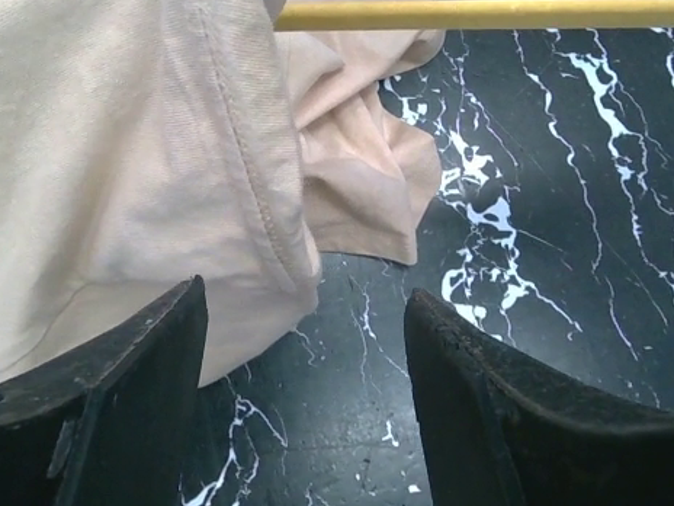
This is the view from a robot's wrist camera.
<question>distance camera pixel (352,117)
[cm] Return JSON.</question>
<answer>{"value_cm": 33.3}</answer>
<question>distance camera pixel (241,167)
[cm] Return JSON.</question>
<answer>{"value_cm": 12.9}</answer>
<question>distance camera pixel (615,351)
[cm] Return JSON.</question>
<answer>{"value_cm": 36.4}</answer>
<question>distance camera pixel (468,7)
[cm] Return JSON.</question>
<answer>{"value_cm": 15.8}</answer>
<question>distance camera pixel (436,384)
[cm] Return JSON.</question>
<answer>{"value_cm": 10.8}</answer>
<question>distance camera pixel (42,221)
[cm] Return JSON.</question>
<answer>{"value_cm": 16.9}</answer>
